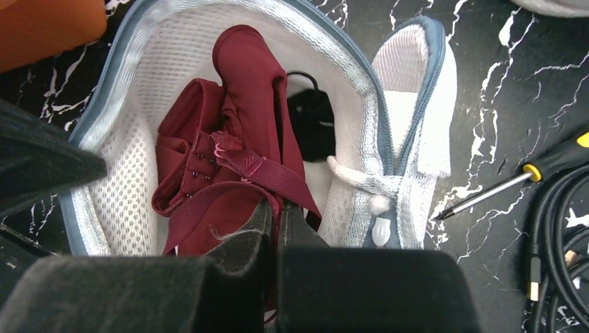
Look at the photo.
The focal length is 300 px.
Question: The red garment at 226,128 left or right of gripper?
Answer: Left

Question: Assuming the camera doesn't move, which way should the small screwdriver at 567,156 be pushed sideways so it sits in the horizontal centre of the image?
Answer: Left

